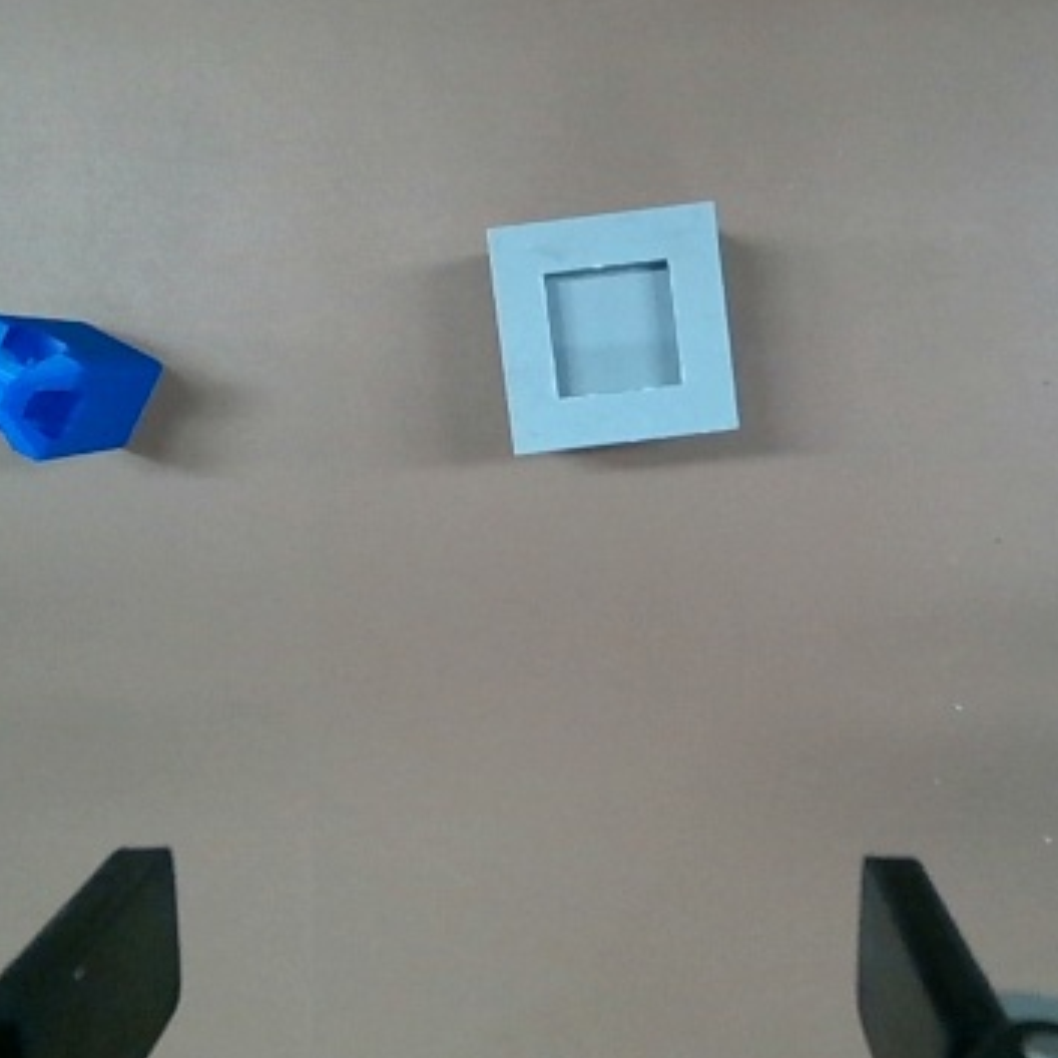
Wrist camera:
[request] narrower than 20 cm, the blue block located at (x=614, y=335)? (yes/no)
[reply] Yes
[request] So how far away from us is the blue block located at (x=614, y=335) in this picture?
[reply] 47.0 cm
